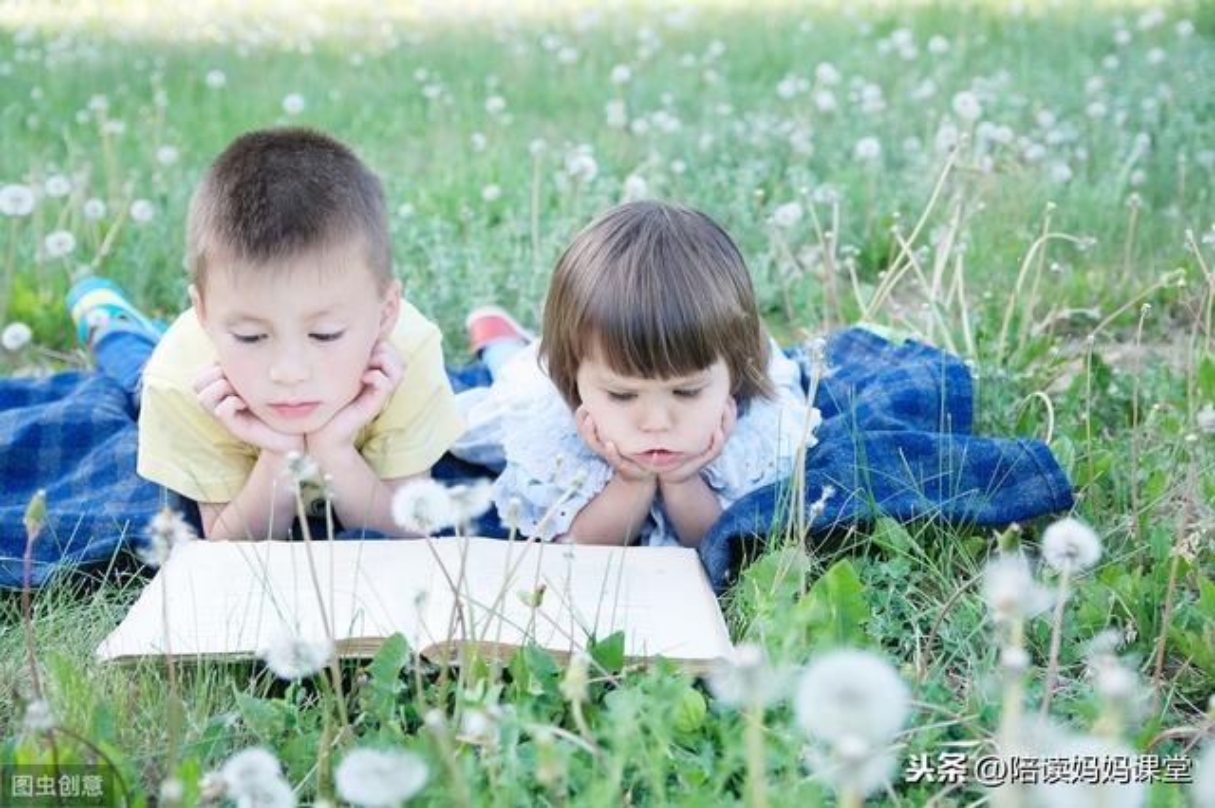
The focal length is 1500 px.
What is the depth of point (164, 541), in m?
1.691
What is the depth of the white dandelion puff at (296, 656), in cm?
170.7
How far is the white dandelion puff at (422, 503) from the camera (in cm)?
187.9
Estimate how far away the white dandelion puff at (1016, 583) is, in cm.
122.9
